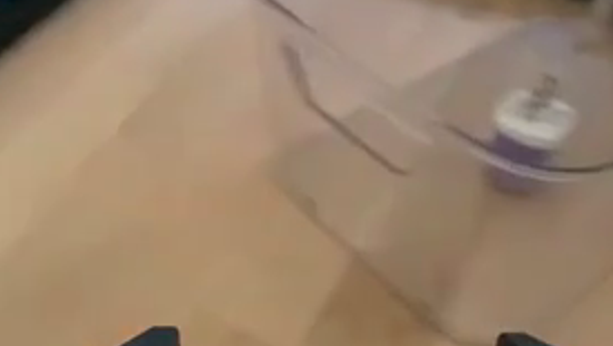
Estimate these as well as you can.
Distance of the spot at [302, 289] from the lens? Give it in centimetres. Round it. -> 31
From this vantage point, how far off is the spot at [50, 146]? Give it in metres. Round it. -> 0.37
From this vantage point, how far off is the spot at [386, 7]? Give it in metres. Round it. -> 0.47
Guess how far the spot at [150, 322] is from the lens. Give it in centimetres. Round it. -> 29
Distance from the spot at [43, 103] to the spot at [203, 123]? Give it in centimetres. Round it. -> 9
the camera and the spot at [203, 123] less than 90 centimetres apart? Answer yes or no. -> yes
